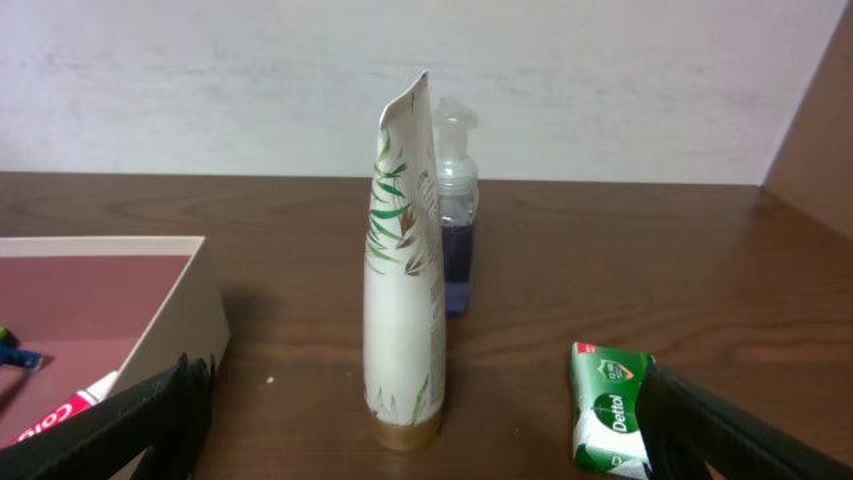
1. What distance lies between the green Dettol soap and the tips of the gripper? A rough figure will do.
approximately 24 cm
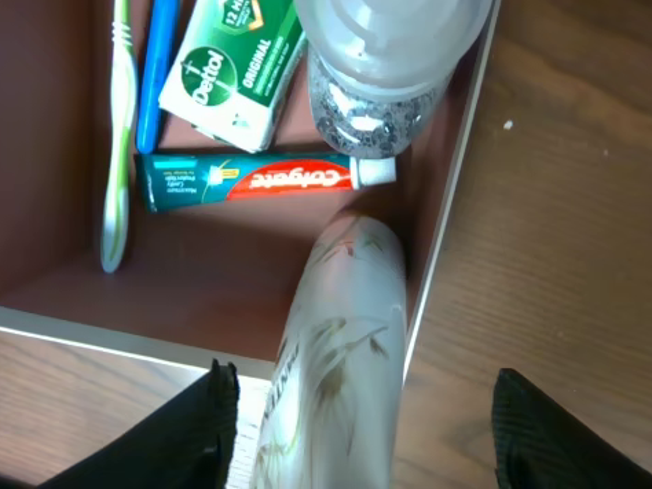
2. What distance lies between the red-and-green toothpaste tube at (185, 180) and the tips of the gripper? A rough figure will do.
approximately 19 cm
